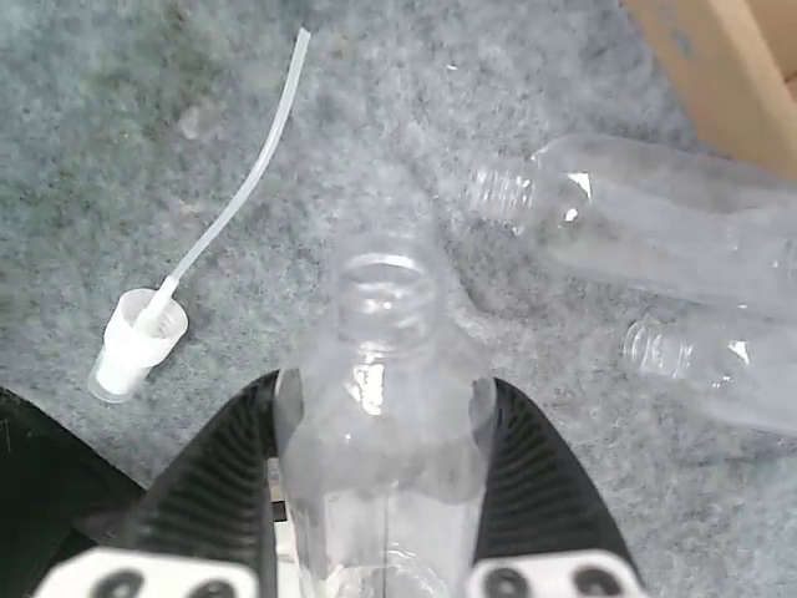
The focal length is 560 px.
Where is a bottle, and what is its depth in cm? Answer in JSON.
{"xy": [656, 218], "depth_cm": 19.0}
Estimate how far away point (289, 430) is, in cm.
11.5
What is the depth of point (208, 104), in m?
0.177
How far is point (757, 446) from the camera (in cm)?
23.2
